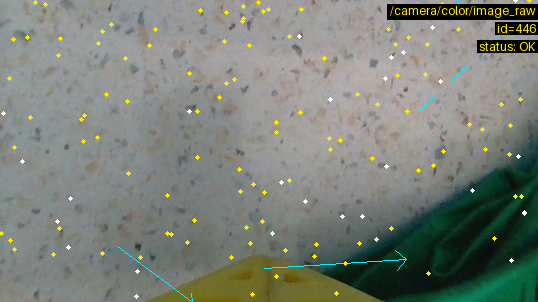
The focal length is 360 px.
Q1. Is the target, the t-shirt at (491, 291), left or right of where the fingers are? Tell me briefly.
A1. Right, as far as I can tell.

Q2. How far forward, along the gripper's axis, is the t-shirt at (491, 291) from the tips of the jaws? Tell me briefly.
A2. Around 0.9 centimeters to go.

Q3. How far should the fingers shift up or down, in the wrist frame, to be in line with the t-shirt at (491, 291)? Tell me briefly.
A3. Just 1.4 centimeters down.

